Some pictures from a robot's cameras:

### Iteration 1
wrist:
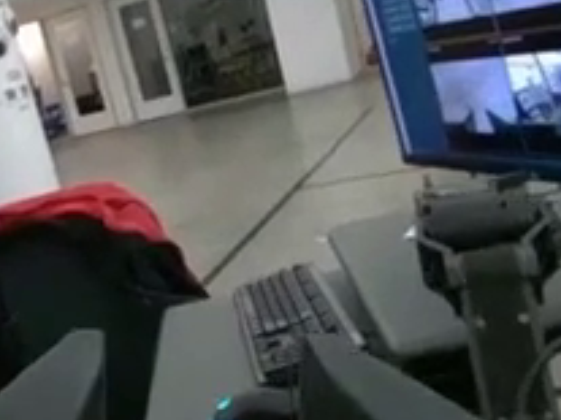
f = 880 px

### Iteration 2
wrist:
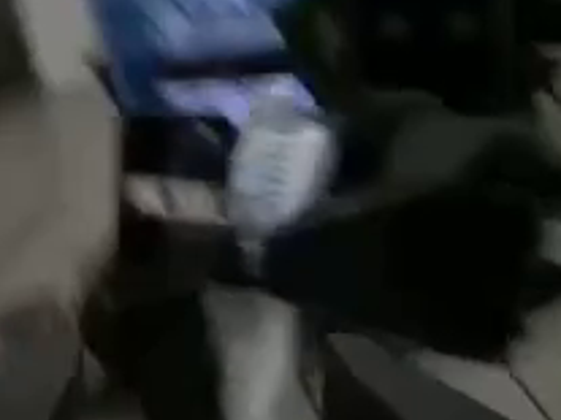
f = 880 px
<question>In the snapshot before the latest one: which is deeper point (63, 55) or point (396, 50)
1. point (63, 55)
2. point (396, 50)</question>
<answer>1</answer>

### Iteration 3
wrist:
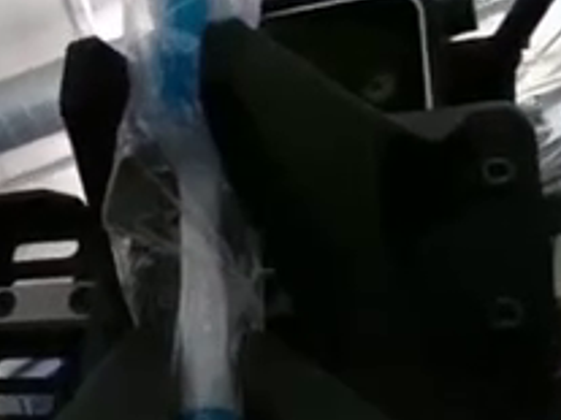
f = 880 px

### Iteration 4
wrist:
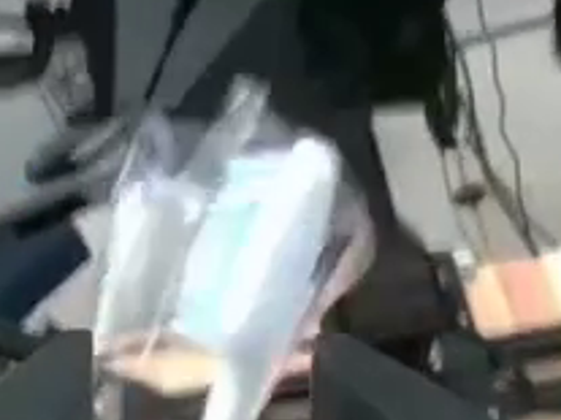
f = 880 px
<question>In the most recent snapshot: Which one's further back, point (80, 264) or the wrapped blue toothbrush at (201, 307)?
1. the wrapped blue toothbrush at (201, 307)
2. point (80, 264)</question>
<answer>2</answer>
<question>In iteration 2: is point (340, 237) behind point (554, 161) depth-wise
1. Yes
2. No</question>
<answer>2</answer>
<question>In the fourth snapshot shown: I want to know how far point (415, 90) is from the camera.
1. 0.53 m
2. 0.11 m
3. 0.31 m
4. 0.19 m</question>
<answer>4</answer>
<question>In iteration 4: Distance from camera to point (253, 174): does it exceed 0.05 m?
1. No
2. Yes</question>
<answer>2</answer>
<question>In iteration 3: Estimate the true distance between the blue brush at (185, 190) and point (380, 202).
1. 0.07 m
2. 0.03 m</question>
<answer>2</answer>
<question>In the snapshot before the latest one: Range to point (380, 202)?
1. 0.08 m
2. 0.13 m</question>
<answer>2</answer>
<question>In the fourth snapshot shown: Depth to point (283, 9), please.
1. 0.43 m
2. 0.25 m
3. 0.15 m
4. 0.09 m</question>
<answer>3</answer>
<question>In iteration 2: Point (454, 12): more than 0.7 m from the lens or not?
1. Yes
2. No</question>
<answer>2</answer>
